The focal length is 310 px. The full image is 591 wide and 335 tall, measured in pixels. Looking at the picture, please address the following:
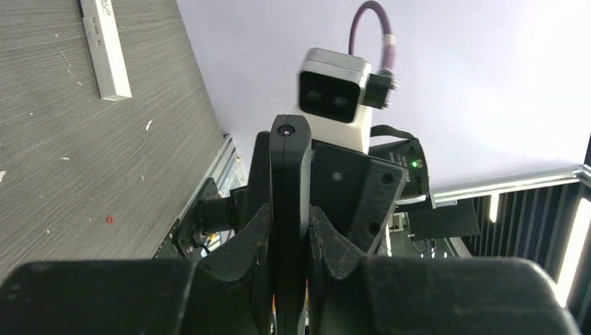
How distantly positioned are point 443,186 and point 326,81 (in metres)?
0.81

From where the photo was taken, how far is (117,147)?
1.296ft

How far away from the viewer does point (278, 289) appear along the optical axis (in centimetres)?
10.2

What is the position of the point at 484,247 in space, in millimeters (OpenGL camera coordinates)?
(2012, -850, -3238)

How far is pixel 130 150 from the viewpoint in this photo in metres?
0.42

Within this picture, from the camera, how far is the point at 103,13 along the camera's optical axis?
376 mm

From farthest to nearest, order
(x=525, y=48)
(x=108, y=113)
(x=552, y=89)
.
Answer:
(x=552, y=89)
(x=525, y=48)
(x=108, y=113)

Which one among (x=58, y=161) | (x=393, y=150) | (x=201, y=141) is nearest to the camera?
(x=393, y=150)

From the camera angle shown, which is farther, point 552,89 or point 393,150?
point 552,89

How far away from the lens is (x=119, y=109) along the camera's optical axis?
412mm

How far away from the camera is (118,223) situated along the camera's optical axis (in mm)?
373

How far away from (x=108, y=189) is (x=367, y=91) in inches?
13.02

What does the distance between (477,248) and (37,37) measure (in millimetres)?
3888

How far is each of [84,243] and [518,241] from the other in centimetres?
338.7

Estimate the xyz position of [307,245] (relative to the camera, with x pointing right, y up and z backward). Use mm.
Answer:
(4, -24, -96)

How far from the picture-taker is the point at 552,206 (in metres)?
2.56

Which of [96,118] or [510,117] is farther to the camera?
[510,117]

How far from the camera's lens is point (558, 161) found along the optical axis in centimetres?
83.7

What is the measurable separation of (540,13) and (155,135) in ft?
2.72

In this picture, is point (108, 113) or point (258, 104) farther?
point (258, 104)

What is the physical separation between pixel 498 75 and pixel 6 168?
90.0cm

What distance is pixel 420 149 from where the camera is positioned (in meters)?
0.28

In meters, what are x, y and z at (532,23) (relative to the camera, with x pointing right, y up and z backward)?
(0.525, 0.318, -0.674)
